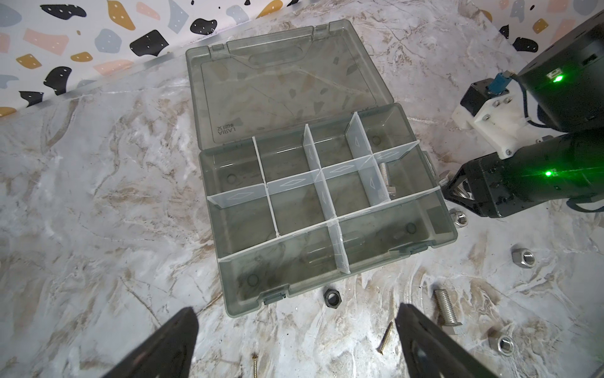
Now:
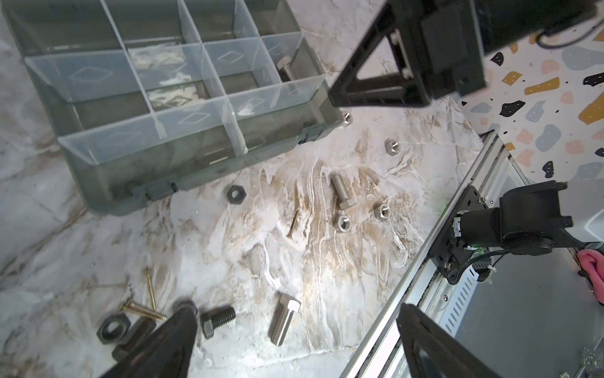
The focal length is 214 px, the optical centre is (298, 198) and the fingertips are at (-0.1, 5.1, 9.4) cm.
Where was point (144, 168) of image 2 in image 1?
[262, 262]
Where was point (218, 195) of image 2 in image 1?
[316, 294]
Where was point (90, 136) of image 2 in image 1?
[235, 256]
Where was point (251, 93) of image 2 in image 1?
[358, 212]
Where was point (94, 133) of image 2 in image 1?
[238, 255]
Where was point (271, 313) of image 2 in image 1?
out of view
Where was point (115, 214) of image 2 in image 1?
[241, 311]
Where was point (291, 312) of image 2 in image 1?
out of view
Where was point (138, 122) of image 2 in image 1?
[267, 242]
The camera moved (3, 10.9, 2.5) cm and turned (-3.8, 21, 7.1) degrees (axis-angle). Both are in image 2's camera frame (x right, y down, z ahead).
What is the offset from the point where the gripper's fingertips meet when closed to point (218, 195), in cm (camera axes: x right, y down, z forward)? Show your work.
Same point in image 1: (316, 294)
Lens distortion: small, but non-square pixels can throw off triangulation
Depth ≈ 26.7 cm
Right of the camera = (x - centre x) × depth / focal length = (218 - 298) × 26.7 / 214 = -10.0 cm
Down from the camera = (y - centre y) × depth / focal length = (195 - 198) × 26.7 / 214 = -0.4 cm
From the fingertips = (right, down, depth) - fingertips = (-10.0, -0.4, 26.7) - (-0.1, 5.1, 9.4) = (-9.9, -5.5, 17.3) cm
Between the fingers? no
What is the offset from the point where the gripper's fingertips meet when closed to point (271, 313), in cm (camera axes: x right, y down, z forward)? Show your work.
Same point in image 1: out of view, so can't triangulate
Depth ≈ 26.1 cm
Right of the camera ≈ -3.3 cm
Down from the camera ≈ 13.1 cm
From the fingertips = (right, down, depth) - fingertips = (-3.3, 13.1, 26.1) - (-0.1, 5.1, 9.4) = (-3.2, 8.0, 16.7) cm
Between the fingers? no
